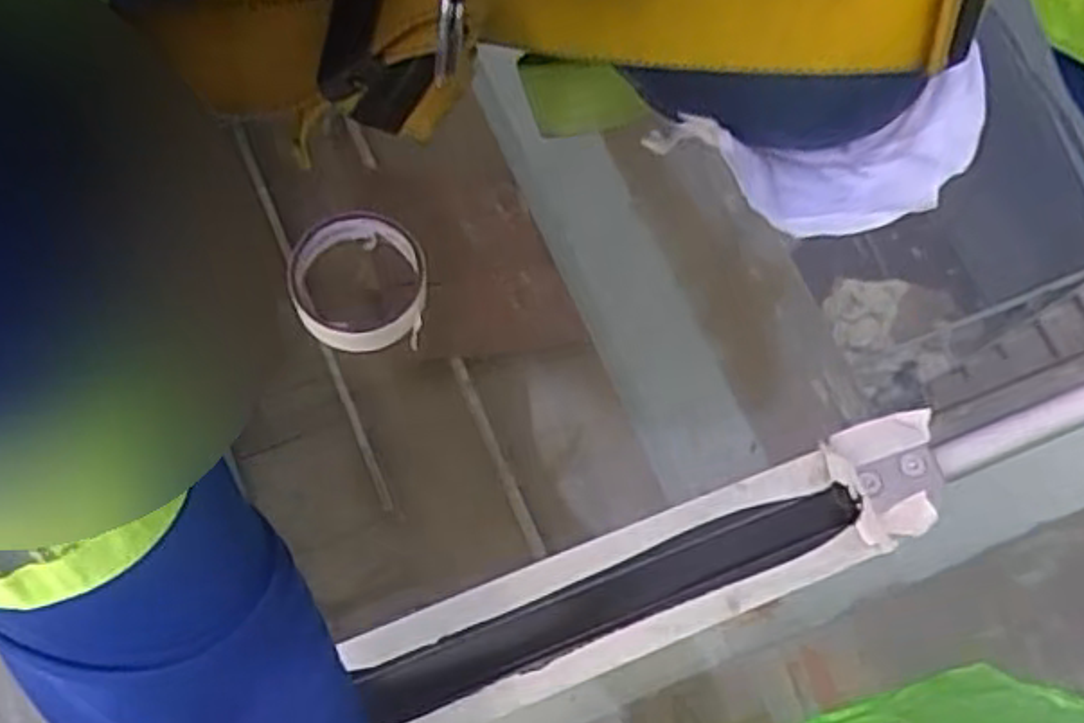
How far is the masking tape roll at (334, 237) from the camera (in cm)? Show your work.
Edges: (286, 280), (428, 280)
Actual span ~ 8.9 cm
Apparent span = 428 - 286 = 142 px
Focal length ~ 1020 px
Depth = focal length * actual span / apparent span = 1020 * 8.9 / 142 = 63.9 cm
